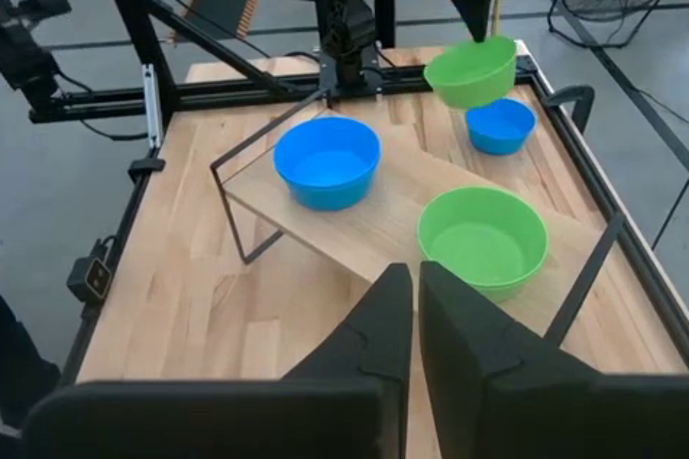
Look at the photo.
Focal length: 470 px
After spinning the image half a turn, is the green bowl at <482, 235> on the right-hand side?
no
Which half of the photo would you search to find the green bowl at <482, 235>, left or right?
right
